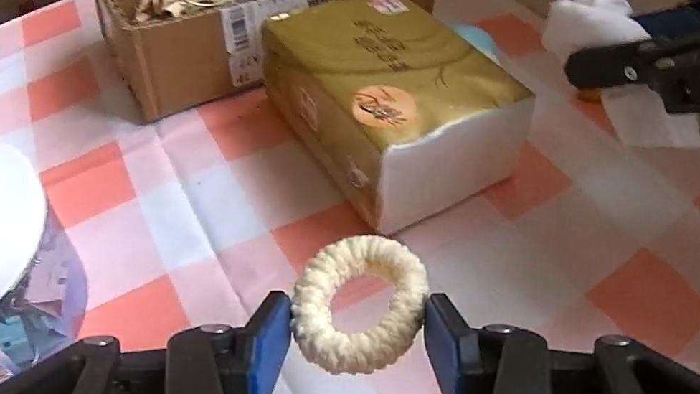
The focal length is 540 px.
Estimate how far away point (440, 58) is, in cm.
27.1
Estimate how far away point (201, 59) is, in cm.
30.7
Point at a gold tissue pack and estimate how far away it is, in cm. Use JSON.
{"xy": [394, 98], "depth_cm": 24.6}
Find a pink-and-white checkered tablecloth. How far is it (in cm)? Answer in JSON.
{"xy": [509, 242], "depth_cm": 26.5}
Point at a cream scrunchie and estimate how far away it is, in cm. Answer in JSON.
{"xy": [362, 306], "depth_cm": 23.7}
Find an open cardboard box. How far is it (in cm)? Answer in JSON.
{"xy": [165, 48], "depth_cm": 28.8}
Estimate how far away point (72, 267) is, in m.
0.227
